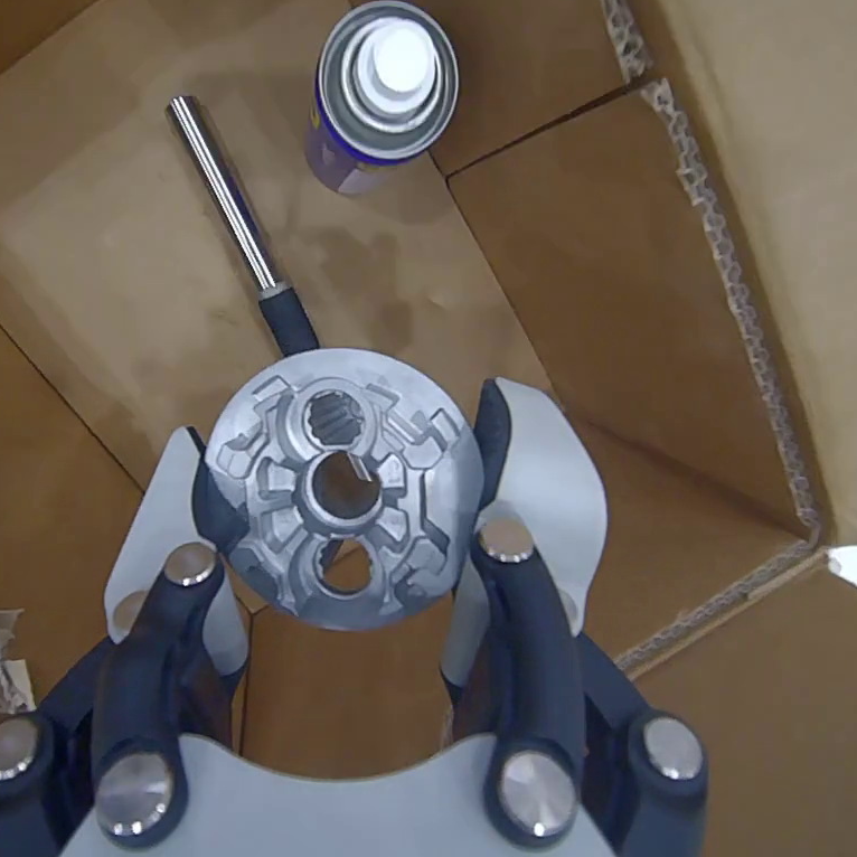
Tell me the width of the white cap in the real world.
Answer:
23mm
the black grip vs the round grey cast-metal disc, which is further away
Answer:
the black grip
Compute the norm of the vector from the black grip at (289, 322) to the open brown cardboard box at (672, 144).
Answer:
176mm
